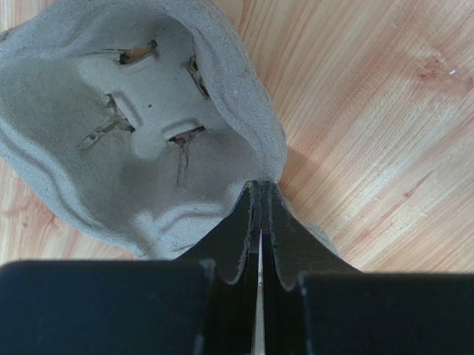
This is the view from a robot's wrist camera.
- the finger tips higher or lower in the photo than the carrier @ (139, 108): Lower.
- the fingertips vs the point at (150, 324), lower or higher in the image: Higher.
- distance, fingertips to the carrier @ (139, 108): 7.0 centimeters.
